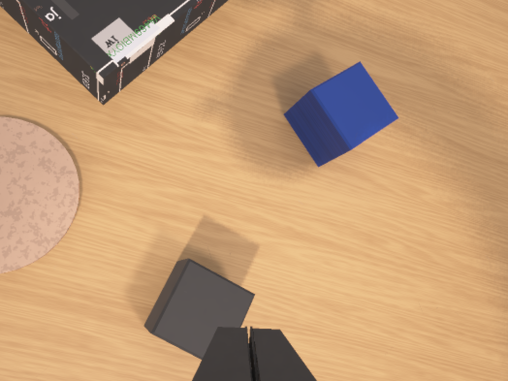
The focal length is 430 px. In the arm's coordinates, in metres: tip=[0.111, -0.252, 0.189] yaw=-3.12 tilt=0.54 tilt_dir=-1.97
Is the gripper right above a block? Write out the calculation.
Block: pixel (197, 307)
Going straight down, the gripper lands at: (179, 312)
Offset right in the image ~ 0.009 m
Offset up in the image ~ 0.003 m
Image right, in the arm's axes = (cos(yaw), sin(yaw)) = (cos(-3.12), sin(-3.12)) = (-1.000, -0.022)
Image up, in the arm's axes = (-sin(yaw), cos(yaw)) = (0.022, -1.000)
Move = offset right * image right + offset up * image up = 0.009 * (-1.000, -0.022) + 0.003 * (0.022, -1.000) = (-0.009, -0.003) m
Goal = tip + move = (0.111, -0.252) + (-0.009, -0.003) = (0.102, -0.255) m
Length of the move = sqrt((-0.009)**2 + (-0.003)**2) = 0.009 m
Lined up (within 0.02 m)? 0.009 < 0.02, so yes
